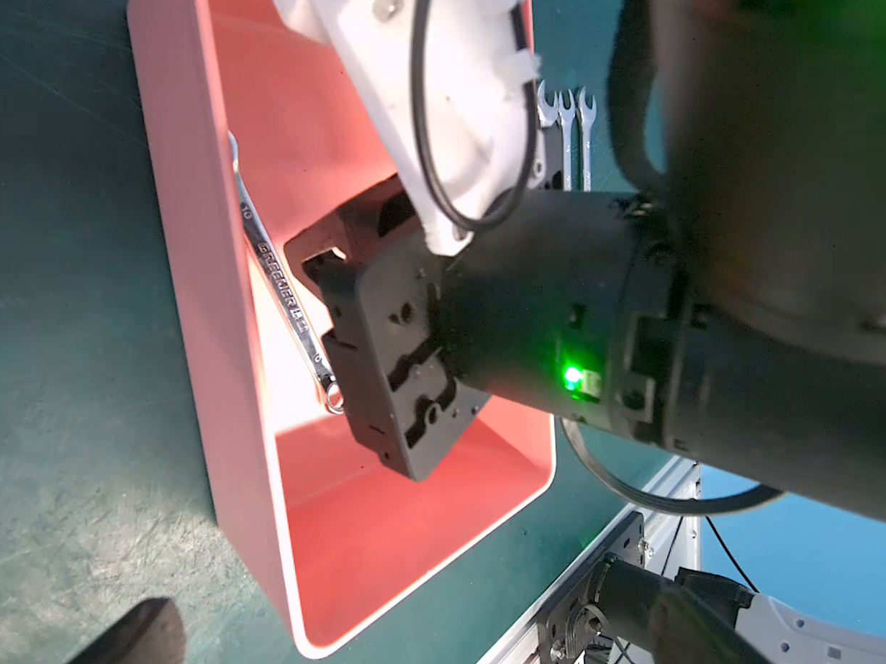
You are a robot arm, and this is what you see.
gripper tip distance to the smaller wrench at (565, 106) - 14.5 inches
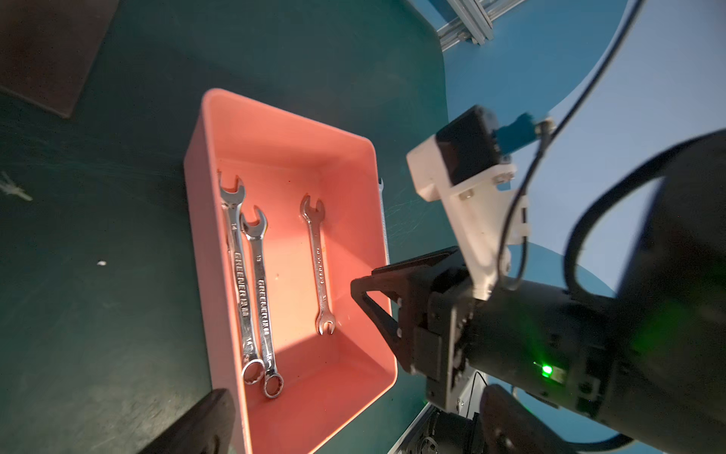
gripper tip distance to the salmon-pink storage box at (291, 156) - 8.2 inches
